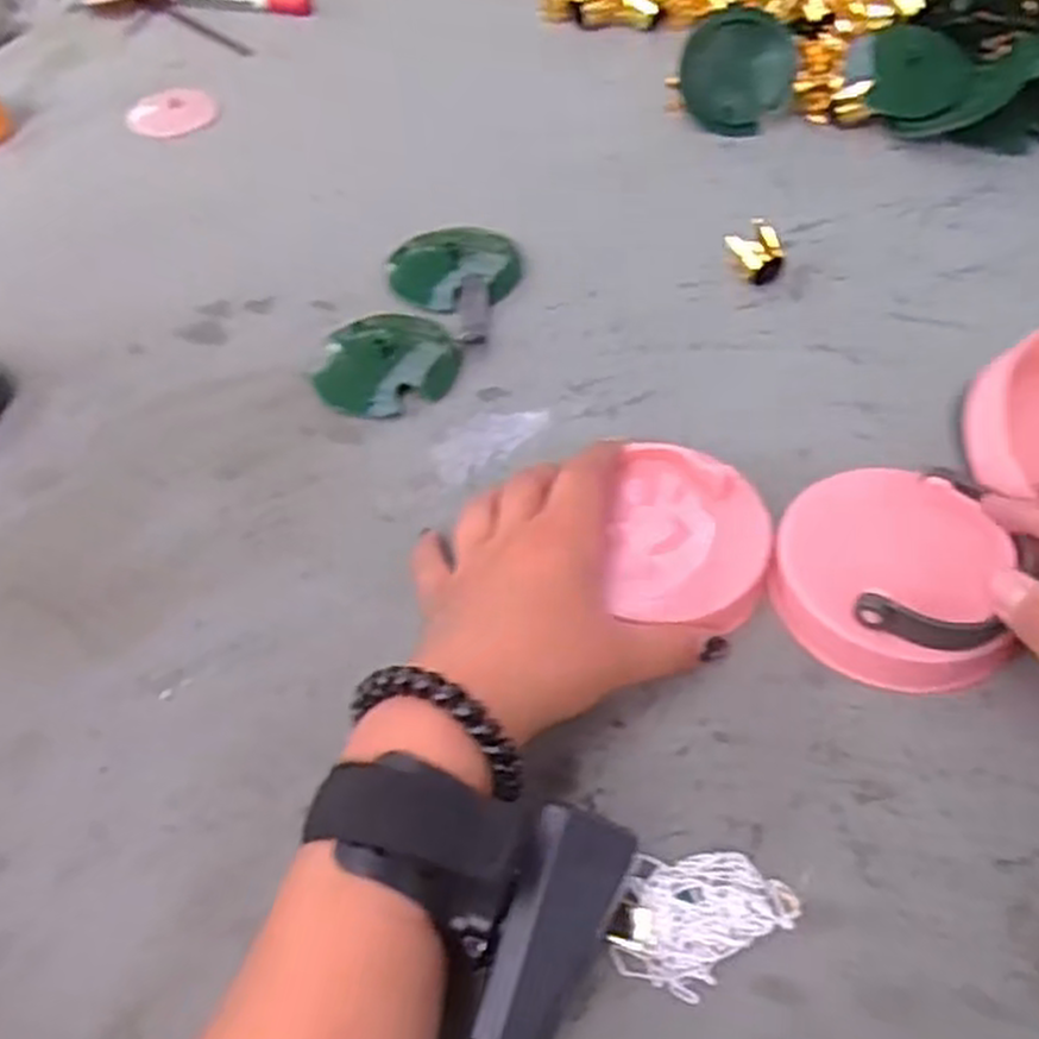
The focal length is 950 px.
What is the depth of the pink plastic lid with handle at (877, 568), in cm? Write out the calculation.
Opposite edges: (769, 569), (1016, 568)
Real size ≈ 9.5 cm
Size in the image = √((1016 − 769)² + (569 − 568)²) = 247 px
Distance = focal length × real size ÷ size in the image = 950 × 9.5 ÷ 247 = 36.5 cm
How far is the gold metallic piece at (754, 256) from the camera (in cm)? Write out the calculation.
Opposite edges: (733, 234), (763, 286)
Real size ≈ 3.3 cm
Size in the image = √((763 − 733)² + (286 − 234)²) = 60 px
Distance = focal length × real size ÷ size in the image = 950 × 3.3 ÷ 60 = 52.2 cm
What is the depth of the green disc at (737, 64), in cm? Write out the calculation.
Opposite edges: (737, 7), (737, 137)
Real size ≈ 8.3 cm
Size in the image = 137 − 7 = 130 px
Distance = focal length × real size ÷ size in the image = 950 × 8.3 ÷ 130 = 60.7 cm
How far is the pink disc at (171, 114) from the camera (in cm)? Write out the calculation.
Opposite edges: (127, 128), (214, 99)
Real size ≈ 6.3 cm
Size in the image = √((214 − 127)² + (128 − 99)²) = 92 px
Distance = focal length × real size ÷ size in the image = 950 × 6.3 ÷ 92 = 65.1 cm
